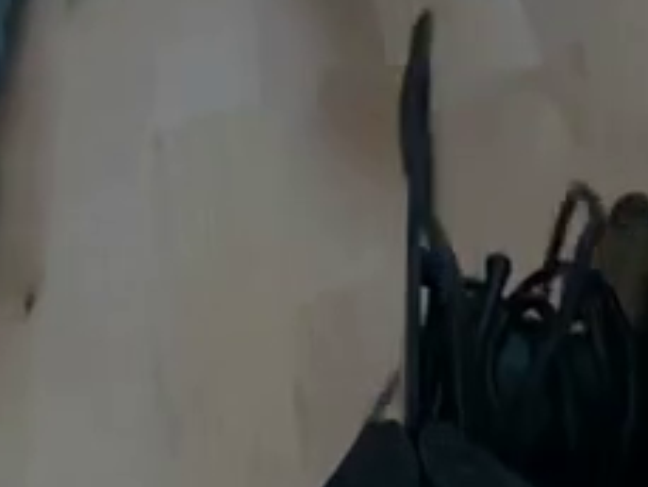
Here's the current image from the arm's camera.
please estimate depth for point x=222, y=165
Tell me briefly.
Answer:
The camera is 11.8 inches from point x=222, y=165.
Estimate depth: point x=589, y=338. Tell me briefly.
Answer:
Looks like 5.9 inches.
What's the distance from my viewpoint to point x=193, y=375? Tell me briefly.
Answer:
Maybe 10.1 inches.
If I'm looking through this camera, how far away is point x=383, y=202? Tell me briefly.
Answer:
Around 10.3 inches.
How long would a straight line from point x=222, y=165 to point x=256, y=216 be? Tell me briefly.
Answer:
They're about 1.1 inches apart.
